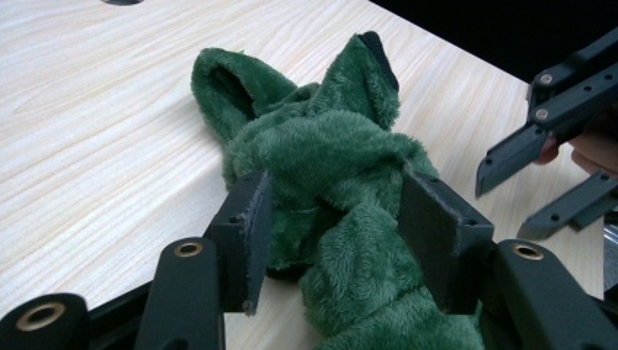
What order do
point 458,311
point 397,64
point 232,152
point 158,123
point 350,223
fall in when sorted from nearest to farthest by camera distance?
point 458,311 → point 350,223 → point 232,152 → point 158,123 → point 397,64

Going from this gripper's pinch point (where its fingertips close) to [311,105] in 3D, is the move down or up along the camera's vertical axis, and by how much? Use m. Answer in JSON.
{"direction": "up", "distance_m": 0.043}

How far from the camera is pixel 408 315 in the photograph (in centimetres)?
13.4

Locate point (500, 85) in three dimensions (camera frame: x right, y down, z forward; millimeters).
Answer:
(233, -110, 383)

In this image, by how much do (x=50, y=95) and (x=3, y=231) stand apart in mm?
113

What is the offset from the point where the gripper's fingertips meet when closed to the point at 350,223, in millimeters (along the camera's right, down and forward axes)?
(10, 16, 39)

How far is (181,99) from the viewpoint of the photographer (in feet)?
0.86

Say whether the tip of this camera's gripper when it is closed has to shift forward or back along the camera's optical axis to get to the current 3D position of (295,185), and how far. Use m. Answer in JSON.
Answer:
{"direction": "forward", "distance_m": 0.046}

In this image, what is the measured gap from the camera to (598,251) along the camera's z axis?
10.21 inches

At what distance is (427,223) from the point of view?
0.283 ft

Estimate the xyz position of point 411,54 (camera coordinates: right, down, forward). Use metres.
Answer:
(0.124, -0.146, 0.381)

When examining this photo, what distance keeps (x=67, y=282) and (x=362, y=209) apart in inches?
6.38

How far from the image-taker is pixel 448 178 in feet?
0.90

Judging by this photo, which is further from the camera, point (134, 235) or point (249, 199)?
point (134, 235)

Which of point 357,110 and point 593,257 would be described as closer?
point 357,110

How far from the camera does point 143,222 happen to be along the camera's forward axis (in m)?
0.20

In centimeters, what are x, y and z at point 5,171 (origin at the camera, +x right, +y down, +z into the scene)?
(-19.1, -0.2, 19.8)

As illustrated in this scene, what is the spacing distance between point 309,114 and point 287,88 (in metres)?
0.07

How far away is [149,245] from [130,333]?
143 millimetres

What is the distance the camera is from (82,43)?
0.917 feet

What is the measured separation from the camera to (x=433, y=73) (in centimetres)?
36.8

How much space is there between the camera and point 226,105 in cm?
22.6

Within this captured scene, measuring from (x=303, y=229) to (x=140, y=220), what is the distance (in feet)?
0.35

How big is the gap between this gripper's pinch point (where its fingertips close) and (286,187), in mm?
52

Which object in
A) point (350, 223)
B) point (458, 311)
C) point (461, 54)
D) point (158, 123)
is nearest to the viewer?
point (458, 311)

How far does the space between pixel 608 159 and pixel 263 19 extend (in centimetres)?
33.6

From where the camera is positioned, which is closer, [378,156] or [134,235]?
[378,156]
